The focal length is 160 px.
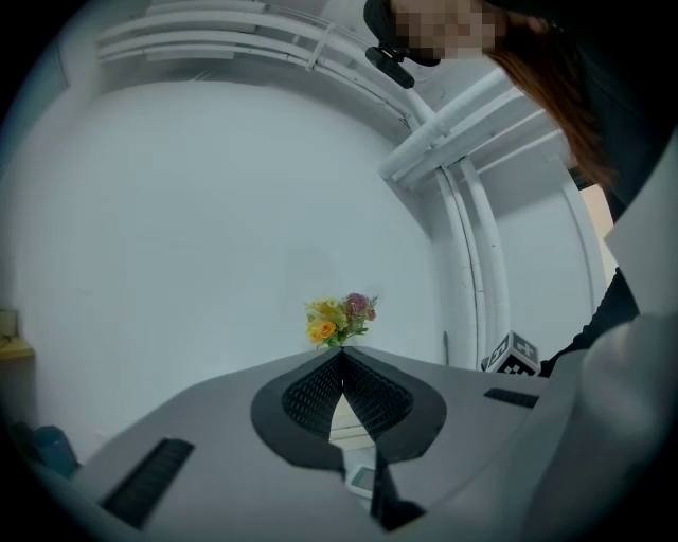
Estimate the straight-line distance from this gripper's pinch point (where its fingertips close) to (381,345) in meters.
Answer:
0.784

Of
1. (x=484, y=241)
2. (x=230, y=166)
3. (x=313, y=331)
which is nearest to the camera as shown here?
(x=313, y=331)

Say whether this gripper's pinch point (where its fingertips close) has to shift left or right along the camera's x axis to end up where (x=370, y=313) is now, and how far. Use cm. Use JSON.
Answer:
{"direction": "right", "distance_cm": 8.2}

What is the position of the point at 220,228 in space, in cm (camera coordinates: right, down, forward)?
(-46.3, -16.4, 52.8)

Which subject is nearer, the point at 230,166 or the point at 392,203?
the point at 230,166

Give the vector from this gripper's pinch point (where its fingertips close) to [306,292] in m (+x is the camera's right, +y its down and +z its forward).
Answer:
(-0.145, 0.041, 0.540)

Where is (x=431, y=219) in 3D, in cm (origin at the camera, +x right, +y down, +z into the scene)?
(80.3, -44.3, 125.3)

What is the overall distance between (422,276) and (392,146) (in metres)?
1.284

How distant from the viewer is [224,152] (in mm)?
563

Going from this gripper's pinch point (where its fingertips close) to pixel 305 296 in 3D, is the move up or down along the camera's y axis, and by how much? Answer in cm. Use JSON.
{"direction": "down", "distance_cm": 5.8}

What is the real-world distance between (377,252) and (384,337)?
46.8 cm

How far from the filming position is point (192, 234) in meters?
0.470

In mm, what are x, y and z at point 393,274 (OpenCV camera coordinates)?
(317, 27, 916)

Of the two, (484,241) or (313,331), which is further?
(484,241)

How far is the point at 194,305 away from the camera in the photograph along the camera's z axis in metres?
0.438

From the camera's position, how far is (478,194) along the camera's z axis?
727 mm

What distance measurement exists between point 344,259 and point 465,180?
107.0 centimetres

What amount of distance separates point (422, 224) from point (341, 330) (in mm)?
1158

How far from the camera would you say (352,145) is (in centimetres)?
99.8

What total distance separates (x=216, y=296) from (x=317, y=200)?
2.029 ft

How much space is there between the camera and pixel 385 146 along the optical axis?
4.011 feet

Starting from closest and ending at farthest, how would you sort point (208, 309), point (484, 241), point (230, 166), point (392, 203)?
point (208, 309) → point (230, 166) → point (484, 241) → point (392, 203)

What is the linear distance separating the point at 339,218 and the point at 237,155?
23.97 inches

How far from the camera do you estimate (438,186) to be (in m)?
1.186

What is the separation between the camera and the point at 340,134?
96.7cm

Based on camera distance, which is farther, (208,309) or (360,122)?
(360,122)

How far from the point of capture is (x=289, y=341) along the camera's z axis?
0.576 metres
